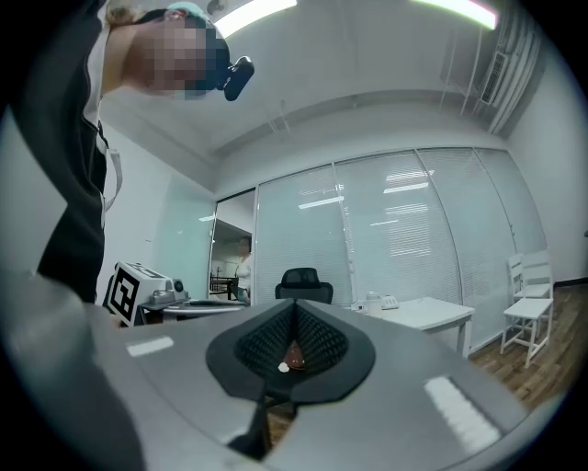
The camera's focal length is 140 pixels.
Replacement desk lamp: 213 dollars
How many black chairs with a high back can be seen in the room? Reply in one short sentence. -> There is one black chair with a high back.
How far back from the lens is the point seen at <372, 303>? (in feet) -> 2.3
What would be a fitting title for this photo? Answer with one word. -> Office
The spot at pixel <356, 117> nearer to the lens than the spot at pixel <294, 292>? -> no
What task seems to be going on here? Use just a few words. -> Recording a gripper demonstration
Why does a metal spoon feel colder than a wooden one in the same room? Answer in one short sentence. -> Metal carries heat away from your hand faster than wood does.
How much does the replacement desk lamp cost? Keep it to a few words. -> 213 dollars
